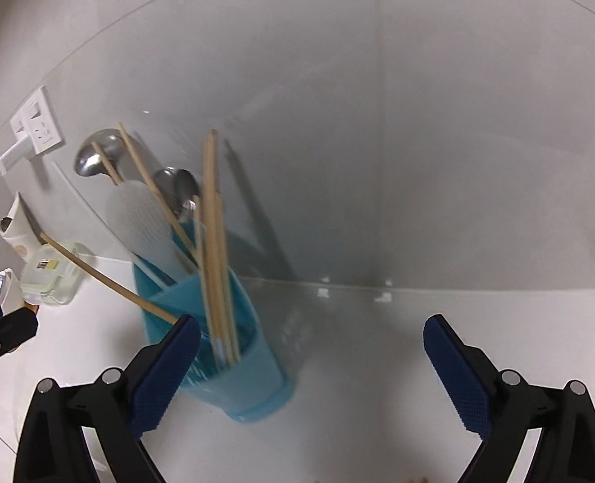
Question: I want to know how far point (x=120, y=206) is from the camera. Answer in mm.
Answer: Approx. 208 mm

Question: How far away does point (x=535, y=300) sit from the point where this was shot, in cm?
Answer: Approx. 26.2 cm

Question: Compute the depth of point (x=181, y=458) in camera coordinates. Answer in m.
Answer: Approx. 0.205 m

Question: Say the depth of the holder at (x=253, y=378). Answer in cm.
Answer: Approx. 17.7 cm

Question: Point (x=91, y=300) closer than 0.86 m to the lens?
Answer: Yes

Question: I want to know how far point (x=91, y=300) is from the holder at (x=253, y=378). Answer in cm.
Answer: Approx. 38.5 cm

